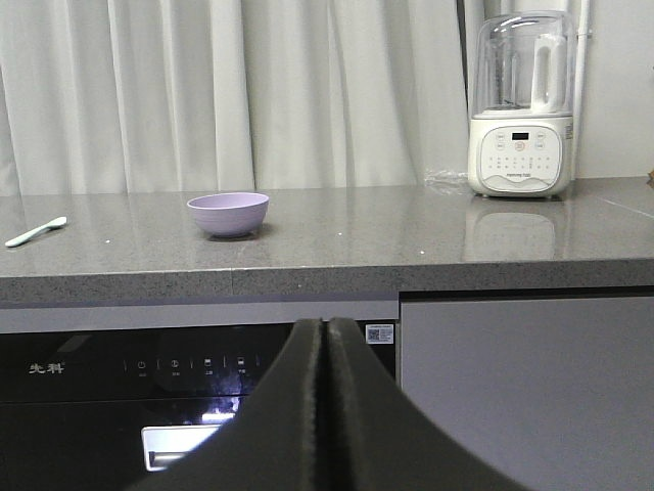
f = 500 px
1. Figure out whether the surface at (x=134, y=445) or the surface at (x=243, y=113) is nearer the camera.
the surface at (x=134, y=445)
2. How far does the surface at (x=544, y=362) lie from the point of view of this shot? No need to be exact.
roughly 724 mm
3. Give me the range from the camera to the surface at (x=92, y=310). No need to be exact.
roughly 707 mm
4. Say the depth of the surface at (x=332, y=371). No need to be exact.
roughly 100 mm
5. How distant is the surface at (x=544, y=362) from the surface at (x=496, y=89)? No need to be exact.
roughly 633 mm
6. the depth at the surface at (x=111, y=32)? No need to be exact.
roughly 1200 mm
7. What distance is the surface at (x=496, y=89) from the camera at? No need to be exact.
roughly 1117 mm
